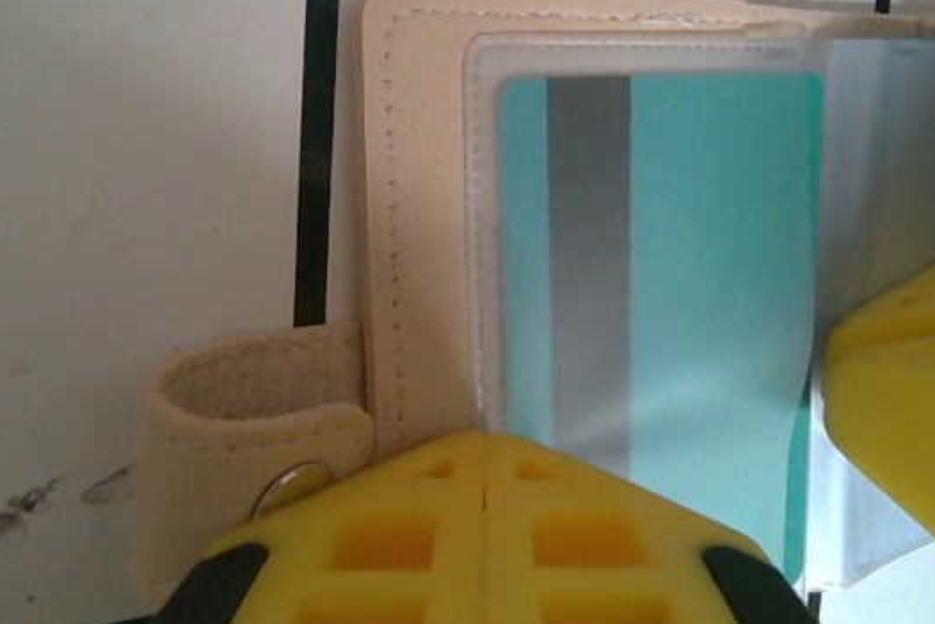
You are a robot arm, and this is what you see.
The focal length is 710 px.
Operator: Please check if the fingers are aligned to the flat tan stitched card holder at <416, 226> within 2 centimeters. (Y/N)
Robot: N
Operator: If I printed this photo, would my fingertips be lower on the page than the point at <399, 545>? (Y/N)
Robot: N.
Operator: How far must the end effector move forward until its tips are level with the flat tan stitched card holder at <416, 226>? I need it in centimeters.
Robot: About 0.7 centimeters.
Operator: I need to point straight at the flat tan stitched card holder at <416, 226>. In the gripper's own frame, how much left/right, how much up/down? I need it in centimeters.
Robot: 0.8 centimeters left / 3.3 centimeters up.
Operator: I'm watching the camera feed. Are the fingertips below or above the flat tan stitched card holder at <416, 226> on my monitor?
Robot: Below.
